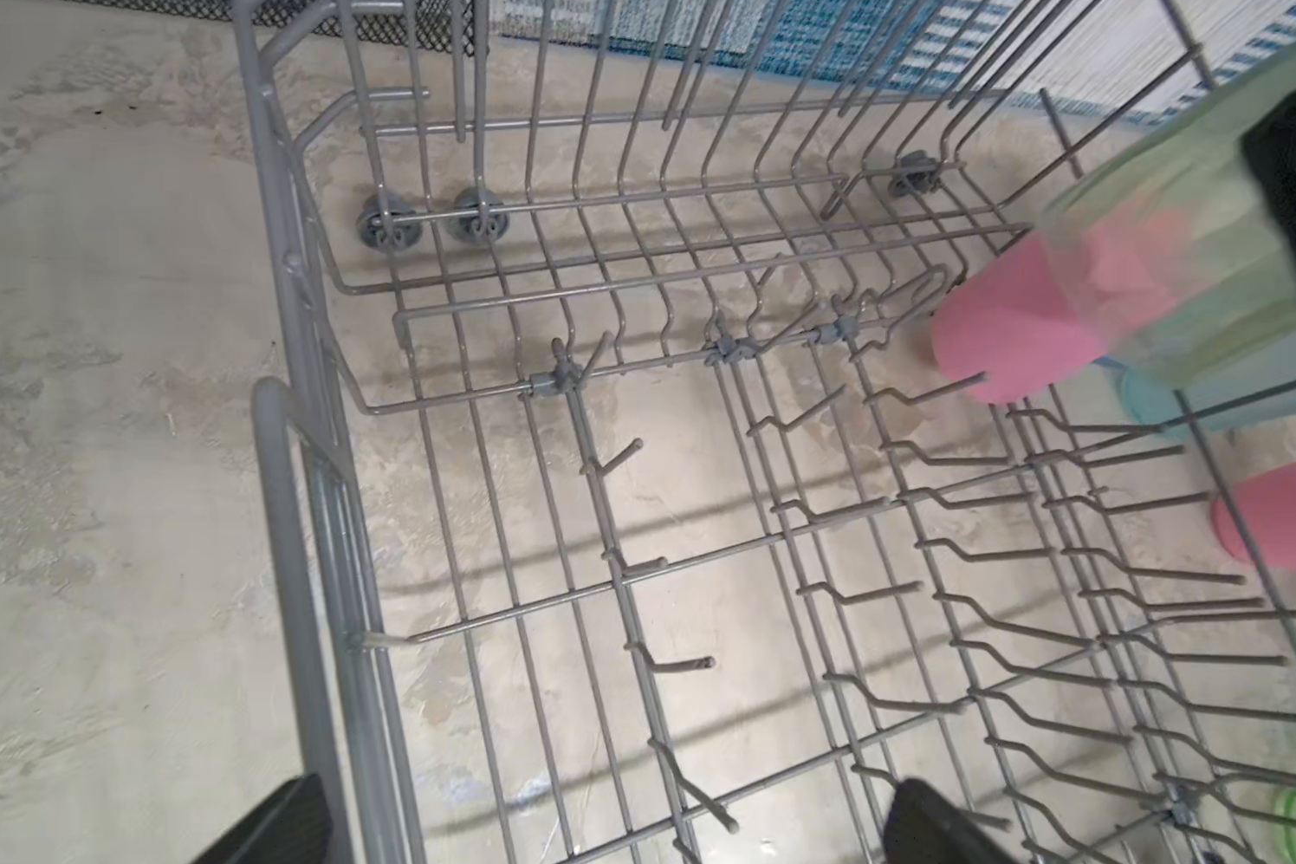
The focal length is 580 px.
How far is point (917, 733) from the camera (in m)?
0.345
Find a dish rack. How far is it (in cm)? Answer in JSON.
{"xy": [639, 651], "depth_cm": 30.9}
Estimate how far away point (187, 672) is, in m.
0.278
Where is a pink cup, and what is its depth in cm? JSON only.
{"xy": [1009, 329], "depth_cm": 31.6}
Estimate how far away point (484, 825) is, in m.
0.288
